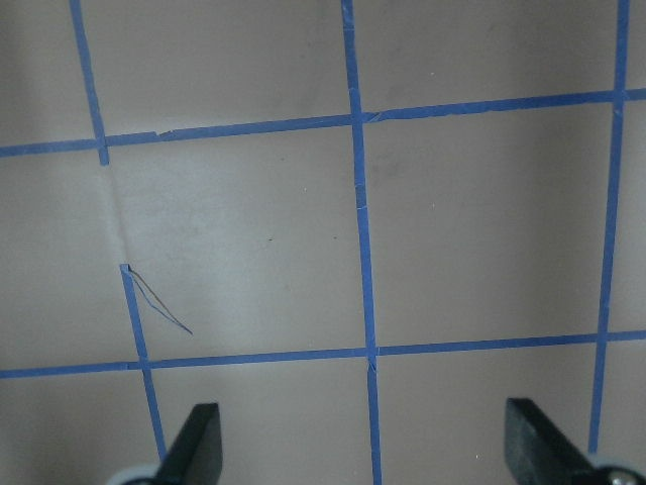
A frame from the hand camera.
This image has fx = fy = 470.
Q1. Check which of the spot at (71, 420) and the spot at (303, 152) is farther from the camera. Reply in plain English.
A1. As for the spot at (71, 420) and the spot at (303, 152), the farther away is the spot at (71, 420).

Q2. Check which of the spot at (5, 308) and the spot at (572, 109) is farther from the camera. Reply in plain English.
A2. As for the spot at (5, 308) and the spot at (572, 109), the farther away is the spot at (5, 308).

Q3. If you measured straight from the spot at (572, 109) to the spot at (74, 433) with a ruler, what would you get? Reply in plain English.
A3. The straight-line distance between the spot at (572, 109) and the spot at (74, 433) is 62.8 cm.

Q4. What's the camera depth reading for the spot at (11, 366)? Reply in plain English.
A4. The depth of the spot at (11, 366) is 51.8 cm.

Q5. How far is the spot at (464, 343) from me, looking through this camera? Reply in plain English.
A5. Measured from the camera, the spot at (464, 343) is 49.1 cm away.

Q6. Where along the depth axis is the spot at (74, 433), counting from the camera? Reply in plain English.
A6. The z-distance from the camera to the spot at (74, 433) is 53.8 cm.

Q7. How far from the spot at (11, 366) is the spot at (464, 343)? Reply in plain English.
A7. The distance of the spot at (464, 343) from the spot at (11, 366) is about 49.6 cm.

